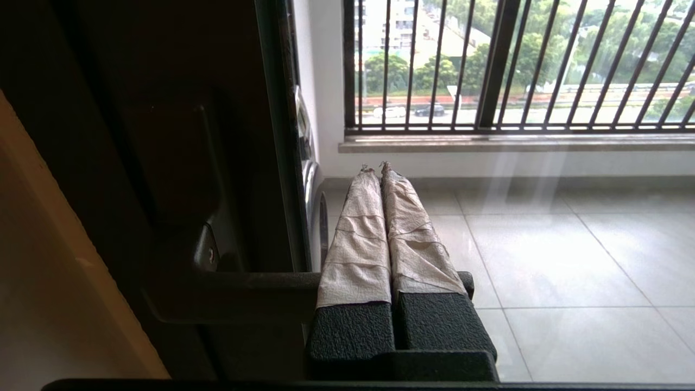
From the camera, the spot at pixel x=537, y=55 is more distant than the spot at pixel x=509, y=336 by 0.37 meters.
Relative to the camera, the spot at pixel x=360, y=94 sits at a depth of 1.71 meters.
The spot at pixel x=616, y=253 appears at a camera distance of 1.60 meters.
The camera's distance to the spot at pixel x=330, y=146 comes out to 1.73 meters.
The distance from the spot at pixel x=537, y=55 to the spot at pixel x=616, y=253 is 0.97 meters.
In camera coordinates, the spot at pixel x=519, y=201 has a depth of 1.85 meters.
